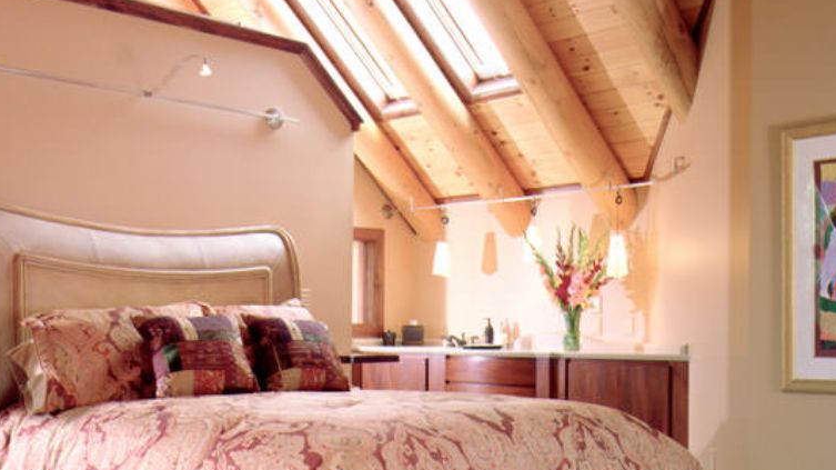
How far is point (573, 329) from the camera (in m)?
6.629
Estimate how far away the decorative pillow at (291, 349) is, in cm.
447.7
